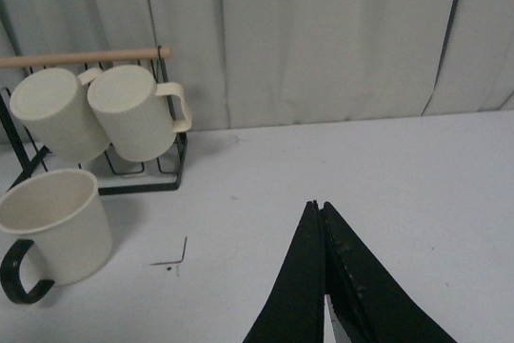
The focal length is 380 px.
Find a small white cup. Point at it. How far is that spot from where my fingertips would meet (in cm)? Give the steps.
Where the fingertips would meet: at (302, 208), depth ≈ 10.0 cm
Small white cup: at (49, 102), depth ≈ 41.6 cm
Ahead = object depth − fingertip depth = 41.6 − 10.0 = 31.6 cm
Right of the fingertips ≈ -25.5 cm
Down from the fingertips ≈ -4.6 cm
Distance = √(ahead² + right² + down²) = √(31.6² + (-25.5)² + (-4.6)²) = 40.9 cm
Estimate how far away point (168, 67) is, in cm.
56.0
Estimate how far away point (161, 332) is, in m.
0.35
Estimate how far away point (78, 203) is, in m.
0.42
